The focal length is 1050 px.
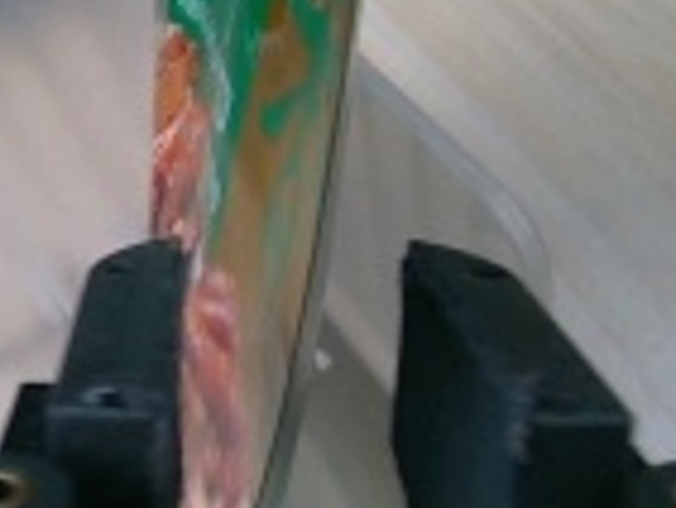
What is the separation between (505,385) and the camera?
0.262ft

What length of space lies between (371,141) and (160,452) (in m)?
0.121

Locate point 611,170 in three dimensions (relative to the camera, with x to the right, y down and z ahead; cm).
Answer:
(6.6, -2.1, 26.7)

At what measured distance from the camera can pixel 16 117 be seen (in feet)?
0.738

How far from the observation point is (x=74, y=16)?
0.220 metres

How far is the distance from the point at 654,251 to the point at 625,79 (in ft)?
0.181

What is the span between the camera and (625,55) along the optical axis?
28.9 cm

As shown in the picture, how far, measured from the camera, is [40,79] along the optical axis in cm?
22.3

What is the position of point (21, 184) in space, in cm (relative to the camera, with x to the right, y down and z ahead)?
(-7.4, -1.6, 23.6)

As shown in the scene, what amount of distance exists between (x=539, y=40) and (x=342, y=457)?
0.439ft

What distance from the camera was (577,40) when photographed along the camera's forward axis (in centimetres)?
29.5

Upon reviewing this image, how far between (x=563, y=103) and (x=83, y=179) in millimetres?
126

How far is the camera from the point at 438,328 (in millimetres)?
93

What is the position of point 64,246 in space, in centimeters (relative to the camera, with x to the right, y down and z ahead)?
(-6.9, -0.2, 25.5)

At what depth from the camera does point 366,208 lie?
20.8cm

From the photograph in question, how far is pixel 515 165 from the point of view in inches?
10.80
